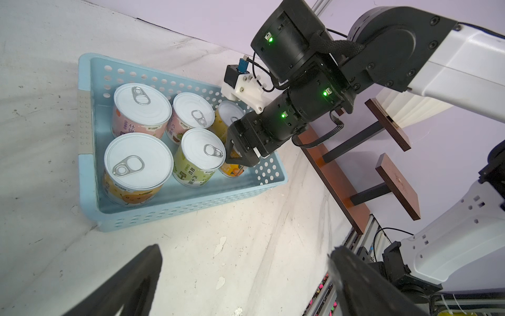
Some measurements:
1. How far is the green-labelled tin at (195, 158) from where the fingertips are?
around 197 mm
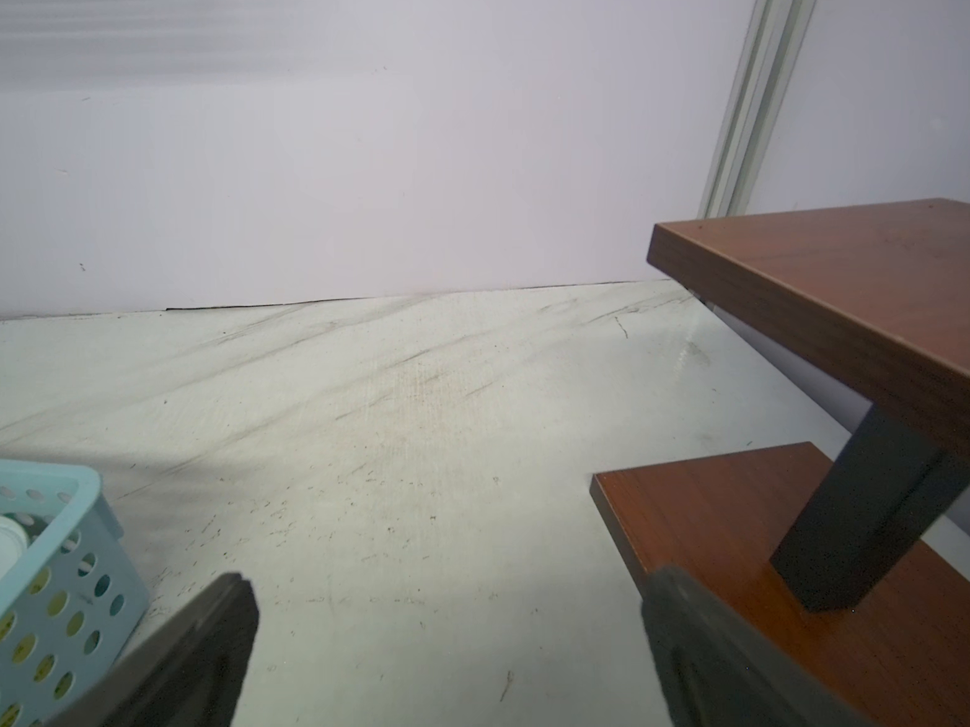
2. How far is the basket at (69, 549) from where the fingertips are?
around 164 mm
